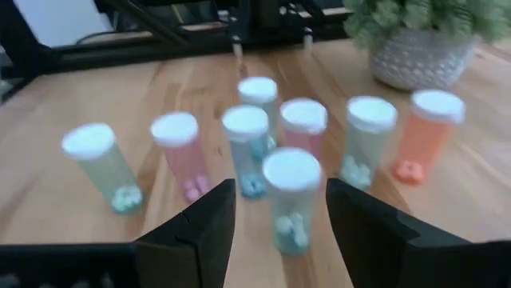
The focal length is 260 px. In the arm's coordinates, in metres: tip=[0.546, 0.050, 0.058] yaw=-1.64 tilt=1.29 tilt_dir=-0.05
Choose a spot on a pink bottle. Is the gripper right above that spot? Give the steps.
Pink bottle: at (437, 113)
Spot straight below the gripper: (286, 192)
Gap right in the image ≈ 0.090 m
Gap up in the image ≈ 0.050 m
Image right, in the arm's axes = (cos(yaw), sin(yaw)) = (cos(-1.64), sin(-1.64)) = (-0.069, -0.998)
Image up, in the arm's axes = (-sin(yaw), cos(yaw)) = (0.998, -0.069)
Move = gap right · image right + gap up · image up = 0.090 · (-0.069, -0.998) + 0.050 · (0.998, -0.069) = (0.044, -0.093) m
Target = tip + move = (0.546, 0.050) + (0.044, -0.093) = (0.590, -0.043) m
Length of the move = √(0.044² + (-0.093)²) = 0.103 m
Lined up (within 0.02 m)? 0.103 ≥ 0.02, so no
